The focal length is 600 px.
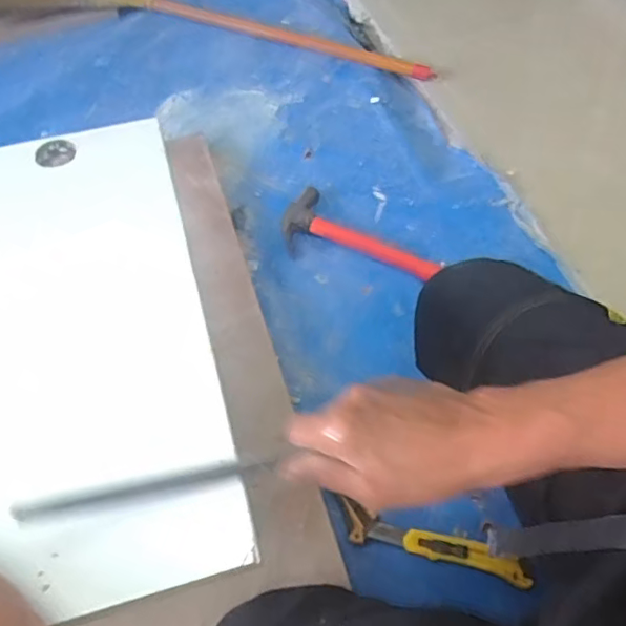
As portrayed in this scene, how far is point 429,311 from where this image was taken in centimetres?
58.6

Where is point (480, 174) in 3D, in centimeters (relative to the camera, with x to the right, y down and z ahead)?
(28.7, -23.7, 101.8)

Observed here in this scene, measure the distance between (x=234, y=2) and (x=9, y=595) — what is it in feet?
4.113

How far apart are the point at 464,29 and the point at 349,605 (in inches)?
43.67

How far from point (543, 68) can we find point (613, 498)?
0.940 meters

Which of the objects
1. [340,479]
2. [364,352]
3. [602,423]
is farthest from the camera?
[364,352]

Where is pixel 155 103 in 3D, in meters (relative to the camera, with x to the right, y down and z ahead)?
(-0.300, -0.401, 1.133)

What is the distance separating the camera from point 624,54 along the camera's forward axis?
1.161m

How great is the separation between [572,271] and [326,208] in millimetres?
396

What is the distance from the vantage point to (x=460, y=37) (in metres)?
1.192

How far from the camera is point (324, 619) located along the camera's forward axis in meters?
0.514

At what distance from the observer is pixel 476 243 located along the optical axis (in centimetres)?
93.4

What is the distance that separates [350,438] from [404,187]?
698 mm

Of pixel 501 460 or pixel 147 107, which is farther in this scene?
pixel 147 107

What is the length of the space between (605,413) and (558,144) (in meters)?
0.819

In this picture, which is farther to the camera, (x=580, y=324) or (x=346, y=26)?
(x=346, y=26)

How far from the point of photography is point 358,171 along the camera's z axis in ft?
3.356

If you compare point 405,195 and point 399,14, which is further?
point 399,14

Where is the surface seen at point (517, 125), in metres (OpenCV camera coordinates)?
(0.355, -0.326, 1.029)

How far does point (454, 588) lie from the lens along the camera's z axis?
0.673 m

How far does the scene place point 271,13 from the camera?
126.5 centimetres

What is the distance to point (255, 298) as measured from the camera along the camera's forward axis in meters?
0.875

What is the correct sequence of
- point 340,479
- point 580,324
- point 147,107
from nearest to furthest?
point 340,479, point 580,324, point 147,107
